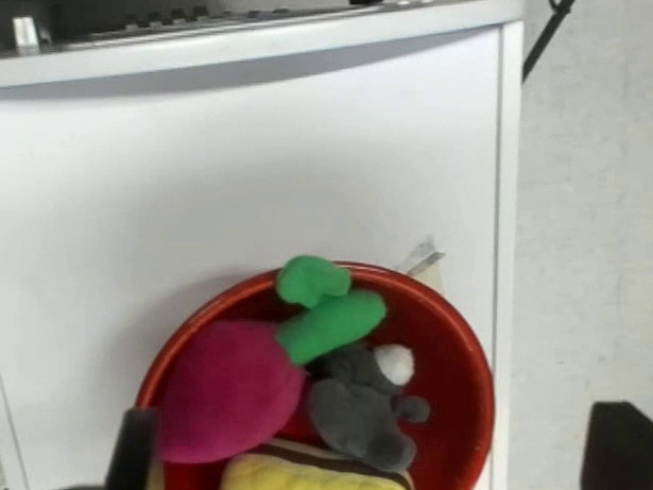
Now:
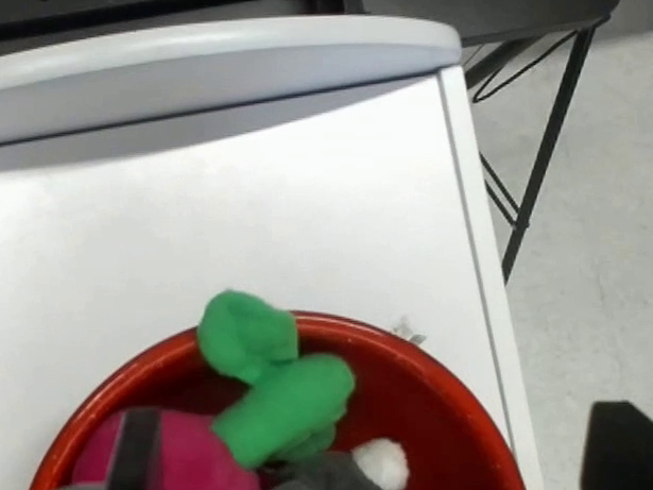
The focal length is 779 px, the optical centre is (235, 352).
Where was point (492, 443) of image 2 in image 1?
[476, 363]
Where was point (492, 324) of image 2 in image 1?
[499, 249]
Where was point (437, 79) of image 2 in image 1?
[499, 32]
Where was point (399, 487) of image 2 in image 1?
[405, 382]
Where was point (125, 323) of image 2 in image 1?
[210, 229]
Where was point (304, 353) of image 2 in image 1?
[352, 290]
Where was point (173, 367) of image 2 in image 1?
[253, 295]
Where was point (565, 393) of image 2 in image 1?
[564, 179]
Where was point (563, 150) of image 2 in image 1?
out of view
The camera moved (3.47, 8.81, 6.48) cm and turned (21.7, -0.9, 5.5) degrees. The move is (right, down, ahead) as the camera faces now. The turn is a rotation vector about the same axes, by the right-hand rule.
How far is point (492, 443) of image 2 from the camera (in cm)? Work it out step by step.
Match in image 1: (476, 363)
Lens distortion: small
Without the rotation = (476, 363) rotated by (-21.7, 0.9, -5.5) degrees = (524, 648)
Disparity in y = 648 - 443 = 205 px
Pixels from centre = 648 - 352 = 296 px
Depth = (focal length * move down - pixels from centre * move ahead) / disparity = (779 * 8.81 - 296 * 6.48) / 205 = (6862.99 - 1918.08) / 205 = 4944.91 / 205 = 24.1 cm
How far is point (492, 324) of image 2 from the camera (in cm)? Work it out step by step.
Match in image 1: (499, 249)
Lens distortion: small
Without the rotation = (499, 249) rotated by (-21.7, 0.9, -5.5) degrees = (520, 522)
Disparity in y = 522 - 324 = 198 px
Pixels from centre = 522 - 352 = 170 px
Depth = (focal length * move down - pixels from centre * move ahead) / disparity = (779 * 8.81 - 170 * 6.48) / 198 = (6862.99 - 1101.6) / 198 = 5761.39 / 198 = 29.1 cm
